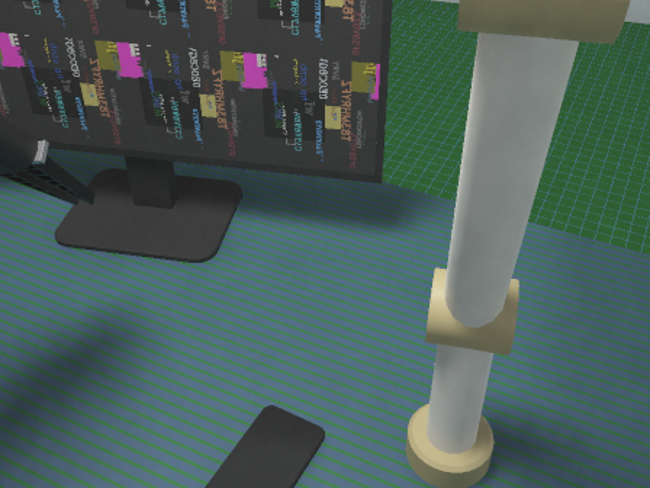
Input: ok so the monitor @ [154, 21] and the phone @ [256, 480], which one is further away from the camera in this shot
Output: Farther: the monitor
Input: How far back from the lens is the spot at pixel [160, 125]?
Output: Estimated at 93.7 cm.
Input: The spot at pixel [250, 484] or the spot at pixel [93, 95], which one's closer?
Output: It looks like the spot at pixel [250, 484] is nearer.
